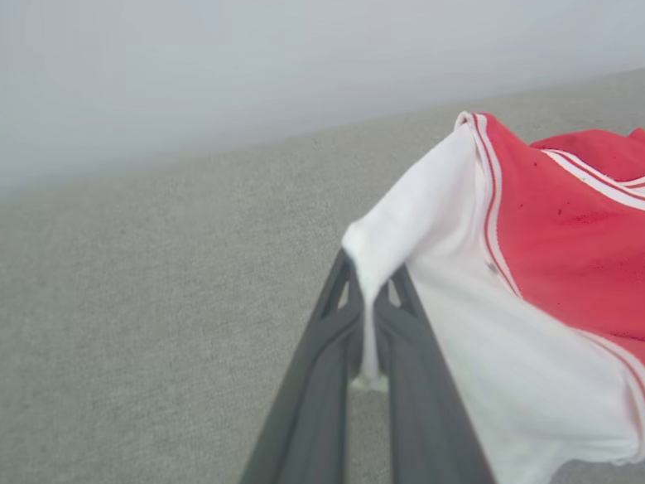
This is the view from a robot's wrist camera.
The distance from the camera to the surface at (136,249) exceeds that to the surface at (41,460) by 8.8 cm.
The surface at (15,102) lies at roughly 46.7 cm from the camera.
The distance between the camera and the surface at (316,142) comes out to 39.5 cm.
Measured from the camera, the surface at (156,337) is 26.6 cm away.
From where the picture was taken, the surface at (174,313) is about 27.5 cm away.
